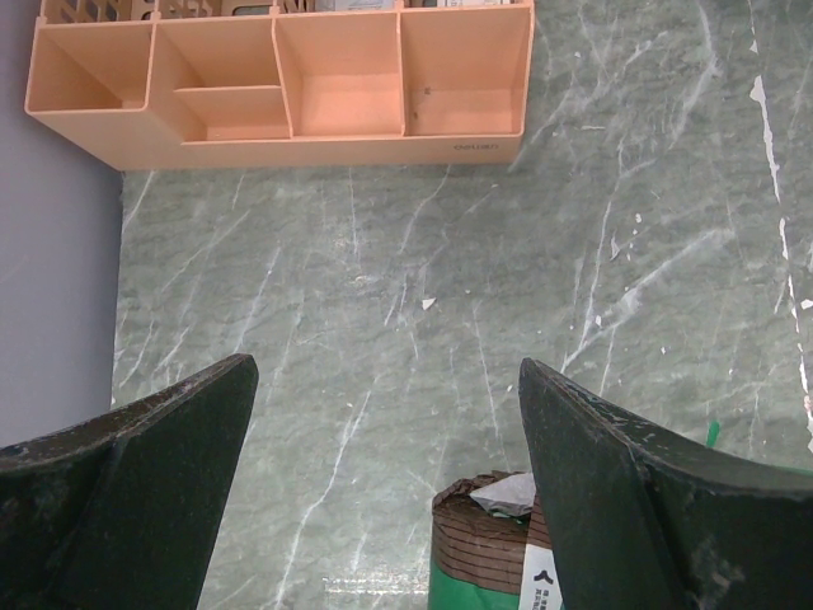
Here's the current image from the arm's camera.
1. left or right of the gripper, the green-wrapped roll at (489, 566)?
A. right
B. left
A
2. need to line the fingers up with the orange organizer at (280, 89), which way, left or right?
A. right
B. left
B
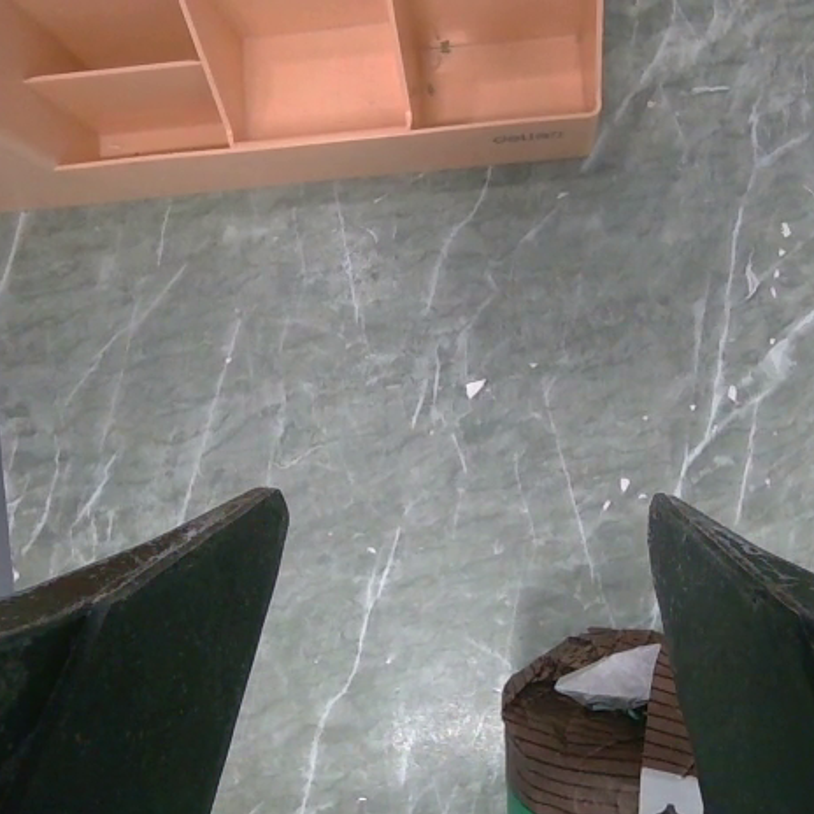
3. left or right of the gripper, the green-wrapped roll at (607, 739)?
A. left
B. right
B
